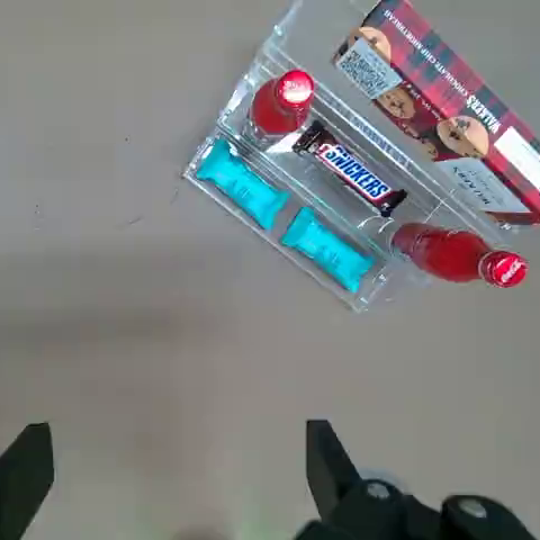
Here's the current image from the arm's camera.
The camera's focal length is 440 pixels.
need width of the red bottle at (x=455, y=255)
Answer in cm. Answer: approx. 4.9 centimetres
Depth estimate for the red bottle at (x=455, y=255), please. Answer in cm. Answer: approx. 40.5 centimetres
